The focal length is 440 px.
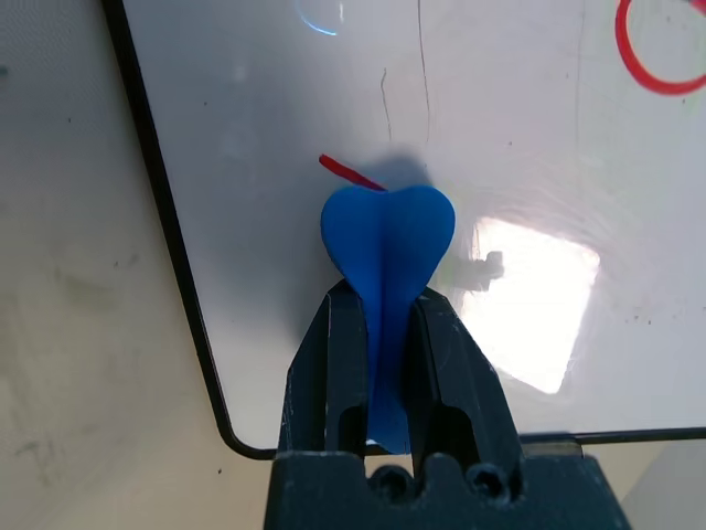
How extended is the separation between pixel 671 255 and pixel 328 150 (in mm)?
112

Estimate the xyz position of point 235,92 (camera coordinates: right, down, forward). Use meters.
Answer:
(-0.029, -0.044, 0.112)

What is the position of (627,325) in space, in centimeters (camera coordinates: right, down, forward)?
(9.4, 2.0, 14.4)

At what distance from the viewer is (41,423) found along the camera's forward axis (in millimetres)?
122

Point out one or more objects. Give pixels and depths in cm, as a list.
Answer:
- short red stroke (348, 172): 12.1 cm
- blue eraser (386, 237): 10.8 cm

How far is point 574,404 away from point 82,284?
6.53 inches

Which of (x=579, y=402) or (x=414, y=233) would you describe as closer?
(x=414, y=233)

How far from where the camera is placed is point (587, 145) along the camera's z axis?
121mm

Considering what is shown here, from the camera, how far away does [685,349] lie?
14.8 centimetres

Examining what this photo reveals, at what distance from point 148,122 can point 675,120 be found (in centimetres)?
14.3

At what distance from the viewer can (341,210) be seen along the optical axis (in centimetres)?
10.8

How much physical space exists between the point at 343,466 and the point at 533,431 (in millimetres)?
125

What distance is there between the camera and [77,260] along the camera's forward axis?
0.117m

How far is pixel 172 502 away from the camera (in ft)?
0.483

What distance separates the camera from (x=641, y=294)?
140 millimetres

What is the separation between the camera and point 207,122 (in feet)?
0.375

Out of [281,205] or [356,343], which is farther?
[281,205]

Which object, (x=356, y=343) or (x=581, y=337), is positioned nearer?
(x=356, y=343)
